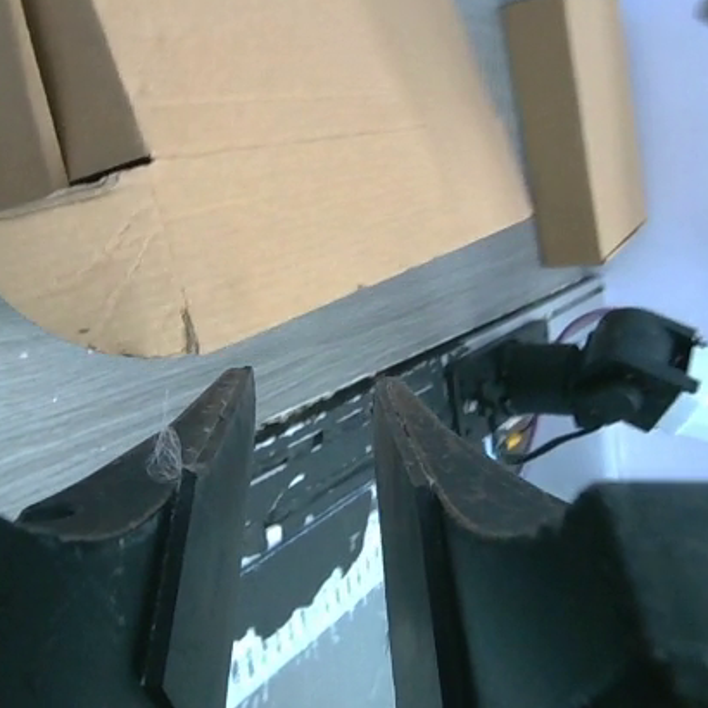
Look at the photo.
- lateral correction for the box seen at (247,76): Left
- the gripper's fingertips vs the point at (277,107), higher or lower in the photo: Lower
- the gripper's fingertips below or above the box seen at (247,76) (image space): Below
